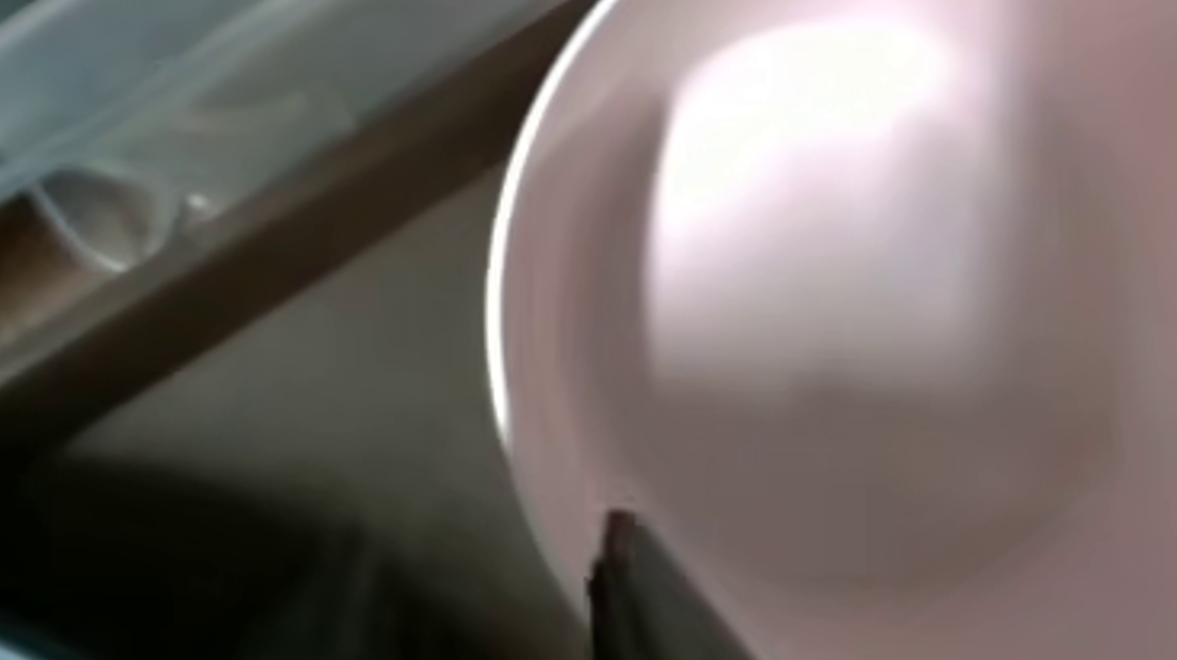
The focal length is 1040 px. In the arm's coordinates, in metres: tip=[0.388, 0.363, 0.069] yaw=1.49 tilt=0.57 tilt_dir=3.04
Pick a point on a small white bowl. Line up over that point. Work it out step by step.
Small white bowl: at (995, 264)
Where the gripper would land: (467, 506)
Offset right in the picture ≈ 0.077 m
Offset up in the picture ≈ 0.038 m
Picture right, in the arm's axes = (cos(yaw), sin(yaw)) = (cos(1.49), sin(1.49)) = (0.081, 0.997)
Picture up, in the arm's axes = (-sin(yaw), cos(yaw)) = (-0.997, 0.081)
Move = offset right × picture right + offset up × picture up = 0.077 × (0.081, 0.997) + 0.038 × (-0.997, 0.081) = (-0.032, 0.080) m
New position = tip + move = (0.388, 0.363) + (-0.032, 0.080) = (0.356, 0.443) m
Length of the move = √((-0.032)² + 0.080²) = 0.086 m
Lined up to begin with (within 0.02 m)? 0.086 ≥ 0.02, so no
